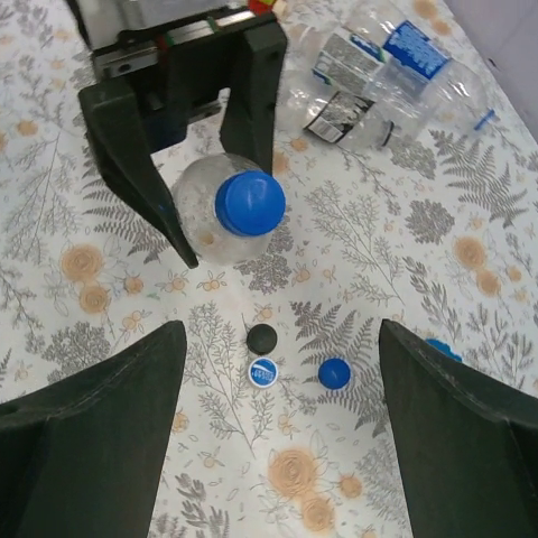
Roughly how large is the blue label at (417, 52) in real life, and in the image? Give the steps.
Real size ≈ 7.3 cm
Endpoints: (393, 32), (438, 70)
Apparent size = √((438 - 393)² + (70 - 32)²) = 59 px
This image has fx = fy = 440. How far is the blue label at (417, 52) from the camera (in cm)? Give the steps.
Distance = focal length × real size / apparent size = 440 × 7.3 / 59 = 54.4 cm
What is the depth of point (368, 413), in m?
0.435
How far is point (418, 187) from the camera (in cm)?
53.4
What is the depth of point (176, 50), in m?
0.200
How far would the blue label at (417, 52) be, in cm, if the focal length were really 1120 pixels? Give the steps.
Distance = focal length × real size / apparent size = 1120 × 7.3 / 59 = 138.6 cm
